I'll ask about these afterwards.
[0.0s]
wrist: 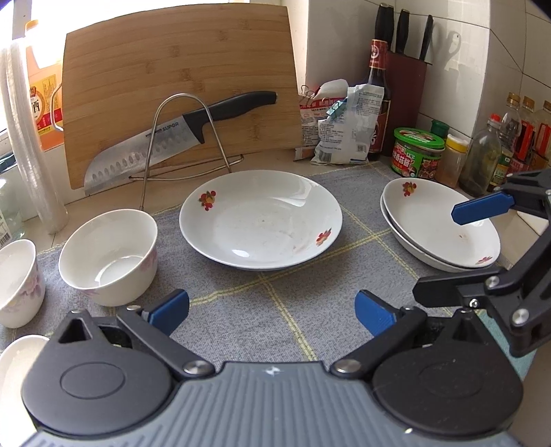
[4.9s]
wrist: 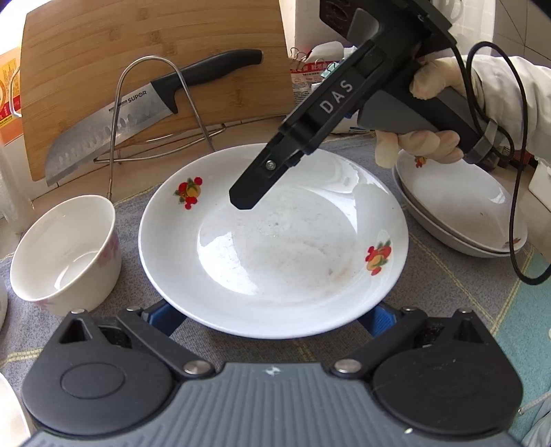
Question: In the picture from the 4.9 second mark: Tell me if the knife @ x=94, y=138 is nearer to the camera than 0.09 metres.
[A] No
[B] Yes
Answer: A

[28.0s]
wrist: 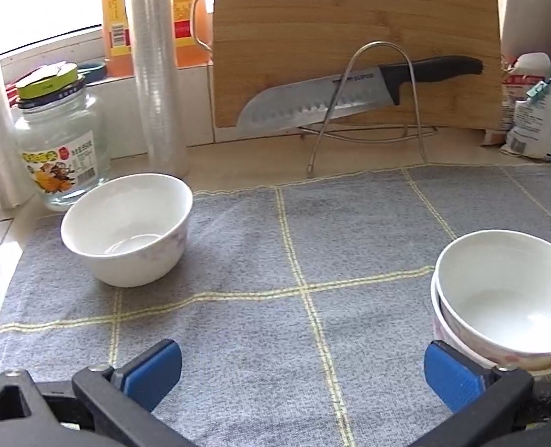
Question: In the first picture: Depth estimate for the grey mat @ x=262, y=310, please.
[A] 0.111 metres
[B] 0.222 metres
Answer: B

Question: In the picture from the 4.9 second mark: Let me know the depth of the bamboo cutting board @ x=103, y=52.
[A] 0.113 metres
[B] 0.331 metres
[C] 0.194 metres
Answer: C

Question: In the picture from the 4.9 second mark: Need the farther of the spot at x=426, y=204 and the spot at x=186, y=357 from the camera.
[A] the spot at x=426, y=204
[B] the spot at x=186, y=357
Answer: A

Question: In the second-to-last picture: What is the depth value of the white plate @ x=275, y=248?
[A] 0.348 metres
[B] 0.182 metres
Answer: B

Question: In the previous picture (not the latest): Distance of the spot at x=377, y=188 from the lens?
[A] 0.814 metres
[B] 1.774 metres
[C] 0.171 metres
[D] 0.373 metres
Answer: C

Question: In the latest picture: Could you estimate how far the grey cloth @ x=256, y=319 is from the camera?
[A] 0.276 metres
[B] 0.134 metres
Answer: A

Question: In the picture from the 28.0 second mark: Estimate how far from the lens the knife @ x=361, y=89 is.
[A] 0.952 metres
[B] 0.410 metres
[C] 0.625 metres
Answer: B

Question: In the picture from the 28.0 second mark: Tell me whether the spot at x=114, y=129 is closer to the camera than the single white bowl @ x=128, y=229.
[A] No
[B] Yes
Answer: A

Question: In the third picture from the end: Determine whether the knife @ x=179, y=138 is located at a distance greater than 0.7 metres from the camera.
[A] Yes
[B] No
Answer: B

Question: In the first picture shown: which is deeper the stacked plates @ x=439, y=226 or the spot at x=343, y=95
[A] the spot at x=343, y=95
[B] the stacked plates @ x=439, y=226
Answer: A

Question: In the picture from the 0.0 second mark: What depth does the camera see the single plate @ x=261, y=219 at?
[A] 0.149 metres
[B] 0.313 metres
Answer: B

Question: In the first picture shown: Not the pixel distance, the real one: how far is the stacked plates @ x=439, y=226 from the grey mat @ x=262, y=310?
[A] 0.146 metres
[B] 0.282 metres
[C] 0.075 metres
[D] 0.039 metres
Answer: B

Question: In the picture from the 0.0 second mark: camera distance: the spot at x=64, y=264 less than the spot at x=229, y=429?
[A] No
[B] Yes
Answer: A

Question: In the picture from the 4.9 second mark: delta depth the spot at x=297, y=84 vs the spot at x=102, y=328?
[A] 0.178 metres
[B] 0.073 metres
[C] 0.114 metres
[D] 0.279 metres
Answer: D

